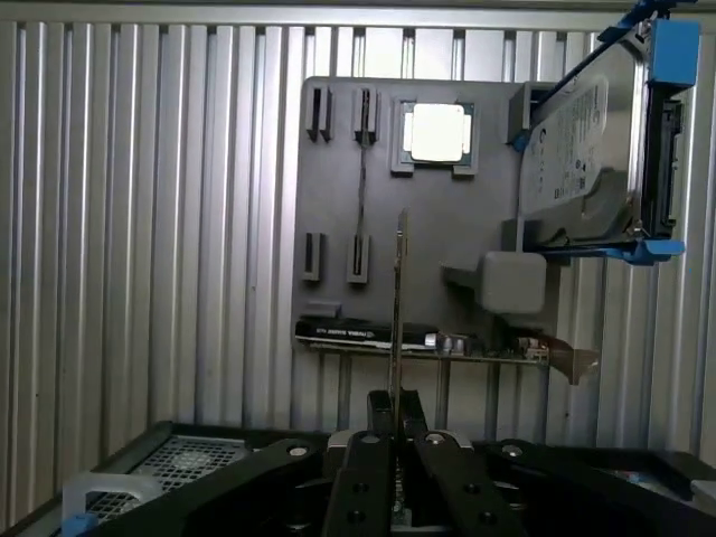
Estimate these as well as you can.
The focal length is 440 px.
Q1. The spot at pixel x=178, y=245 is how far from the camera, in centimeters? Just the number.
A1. 35.3

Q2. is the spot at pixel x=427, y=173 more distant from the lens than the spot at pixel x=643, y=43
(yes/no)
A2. Yes

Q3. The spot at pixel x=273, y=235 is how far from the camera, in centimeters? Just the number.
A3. 35.1

